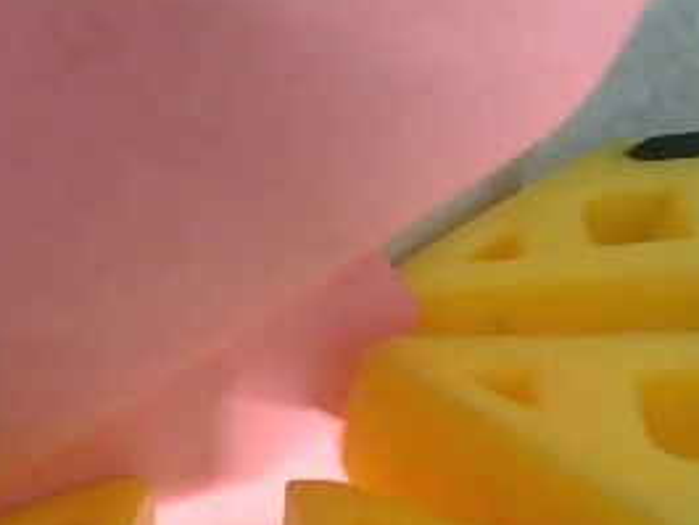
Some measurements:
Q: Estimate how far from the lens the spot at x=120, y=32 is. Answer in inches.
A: 2.6 in, roughly.
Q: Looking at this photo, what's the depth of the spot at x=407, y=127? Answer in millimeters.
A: Somewhere near 98 mm.
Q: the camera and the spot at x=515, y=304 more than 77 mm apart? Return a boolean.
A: true
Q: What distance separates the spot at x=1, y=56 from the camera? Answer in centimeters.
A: Somewhere near 6.1 cm.
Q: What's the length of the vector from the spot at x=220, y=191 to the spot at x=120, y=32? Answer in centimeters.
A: Around 1.8 cm.
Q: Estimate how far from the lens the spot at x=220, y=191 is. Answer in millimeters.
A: It's roughly 82 mm from the lens.
